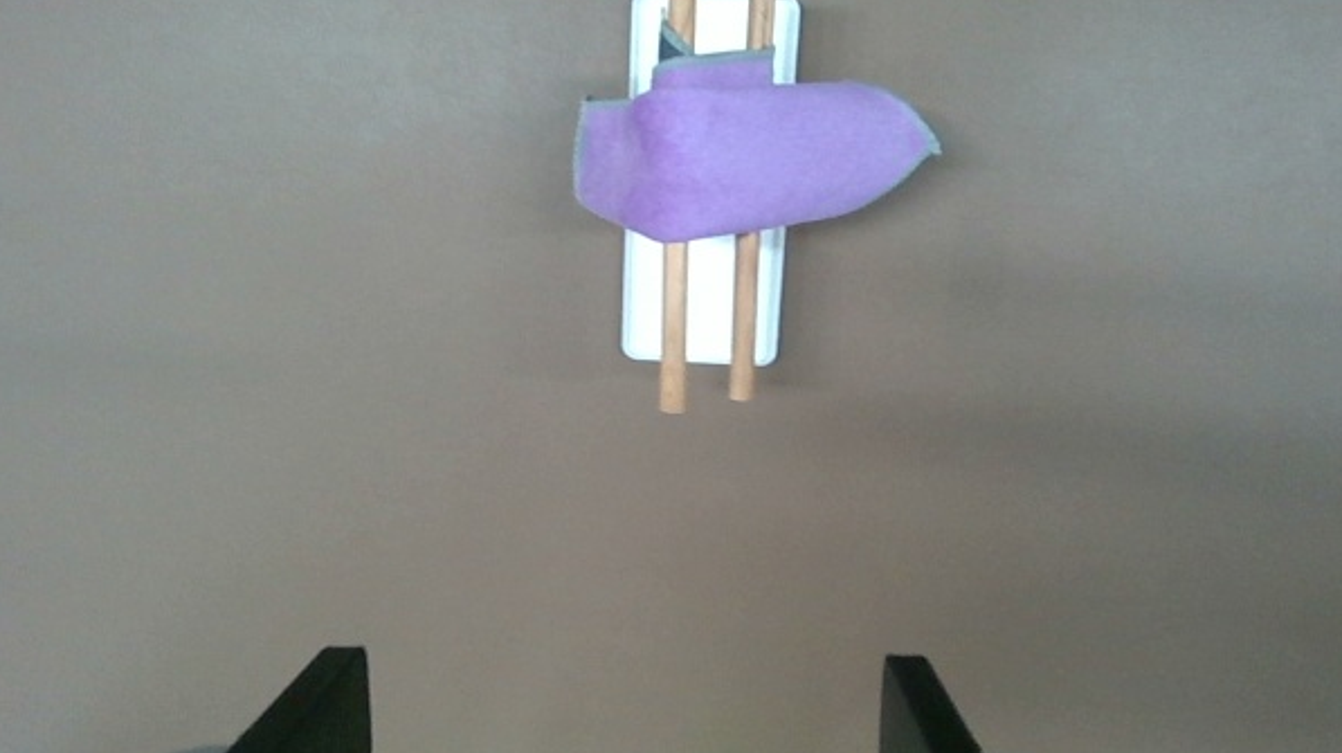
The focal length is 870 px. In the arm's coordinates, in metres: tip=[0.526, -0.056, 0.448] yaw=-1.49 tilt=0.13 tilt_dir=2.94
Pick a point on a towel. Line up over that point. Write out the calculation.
Towel: pixel (745, 160)
Where the gripper would land: (686, 360)
Offset right in the image ≈ 0.033 m
Offset up in the image ≈ 0.109 m
Image right, in the arm's axes = (cos(yaw), sin(yaw)) = (cos(-1.49), sin(-1.49)) = (0.081, -0.997)
Image up, in the arm's axes = (-sin(yaw), cos(yaw)) = (0.997, 0.081)
Move = offset right × image right + offset up × image up = 0.033 × (0.081, -0.997) + 0.109 × (0.997, 0.081) = (0.111, -0.024) m
New position = tip + move = (0.526, -0.056) + (0.111, -0.024) = (0.637, -0.080) m
Length of the move = √(0.111² + (-0.024)²) = 0.114 m
Lined up before moving (within 0.02 m)? 0.114 ≥ 0.02, so no
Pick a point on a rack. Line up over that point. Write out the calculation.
Rack: pixel (704, 306)
Where the gripper would land: (686, 360)
Offset right in the image ≈ 0.010 m
Offset up in the image ≈ 0.018 m
Image right, in the arm's axes = (cos(yaw), sin(yaw)) = (cos(-1.49), sin(-1.49)) = (0.081, -0.997)
Image up, in the arm's axes = (-sin(yaw), cos(yaw)) = (0.997, 0.081)
Move = offset right × image right + offset up × image up = 0.010 × (0.081, -0.997) + 0.018 × (0.997, 0.081) = (0.019, -0.009) m
New position = tip + move = (0.526, -0.056) + (0.019, -0.009) = (0.545, -0.065) m
Length of the move = √(0.019² + (-0.009)²) = 0.021 m
Lined up before moving (within 0.02 m)? 0.021 ≥ 0.02, so no
